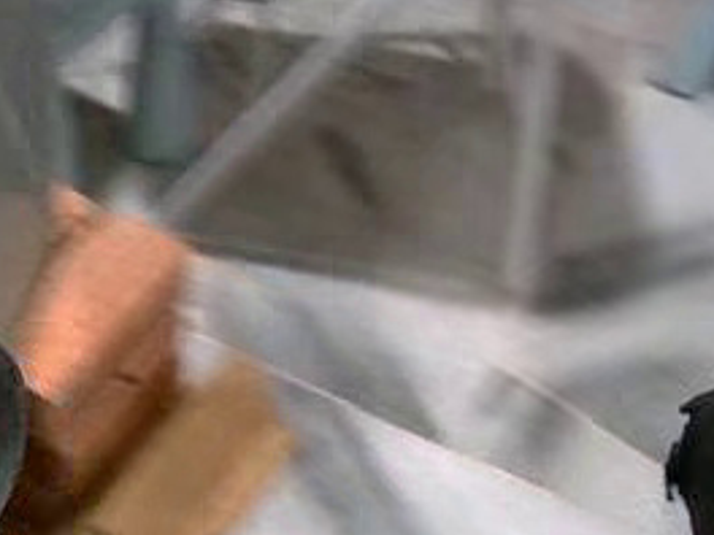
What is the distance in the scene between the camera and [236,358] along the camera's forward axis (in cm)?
93.3

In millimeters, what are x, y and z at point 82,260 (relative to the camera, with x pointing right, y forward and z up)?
(-214, 835, 5)

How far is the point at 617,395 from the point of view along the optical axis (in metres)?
1.101

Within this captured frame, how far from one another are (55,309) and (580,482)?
1.665 ft

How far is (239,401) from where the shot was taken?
92.8 cm

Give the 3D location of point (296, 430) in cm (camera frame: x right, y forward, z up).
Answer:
(-5.6, 98.0, -15.0)

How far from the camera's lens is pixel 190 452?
878mm

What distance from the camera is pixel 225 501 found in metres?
0.900

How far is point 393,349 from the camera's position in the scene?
1075 mm

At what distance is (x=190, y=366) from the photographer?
100.6 cm

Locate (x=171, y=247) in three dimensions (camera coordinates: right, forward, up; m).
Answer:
(-0.149, 0.866, 0.015)

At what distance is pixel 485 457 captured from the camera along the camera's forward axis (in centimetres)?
100.6

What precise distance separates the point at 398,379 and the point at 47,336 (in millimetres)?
386

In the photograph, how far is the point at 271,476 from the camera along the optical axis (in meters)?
0.939
